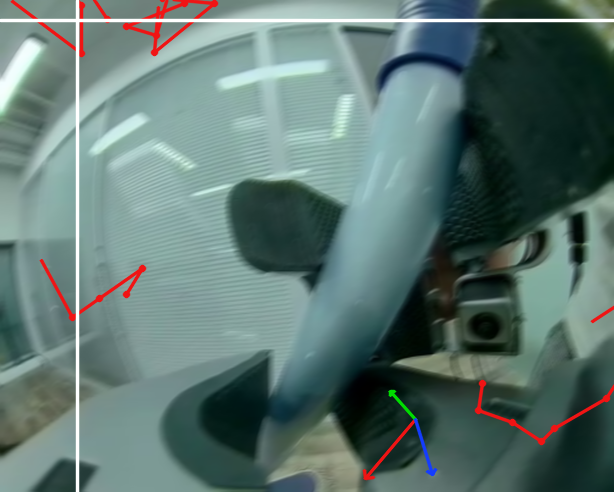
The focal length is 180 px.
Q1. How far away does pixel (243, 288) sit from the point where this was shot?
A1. 31.8 in

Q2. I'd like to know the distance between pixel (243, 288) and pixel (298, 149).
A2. 27.3 in

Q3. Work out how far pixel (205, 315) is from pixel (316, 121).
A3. 43.5 in

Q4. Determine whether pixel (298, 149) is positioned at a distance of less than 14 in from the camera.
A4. No

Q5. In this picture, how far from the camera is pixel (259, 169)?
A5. 31.6 in

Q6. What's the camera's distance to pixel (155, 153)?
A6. 31.7 in

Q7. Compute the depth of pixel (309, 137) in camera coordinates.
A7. 31.8 in

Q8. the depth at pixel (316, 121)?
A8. 31.8 in

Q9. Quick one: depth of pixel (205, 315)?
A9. 31.9 in

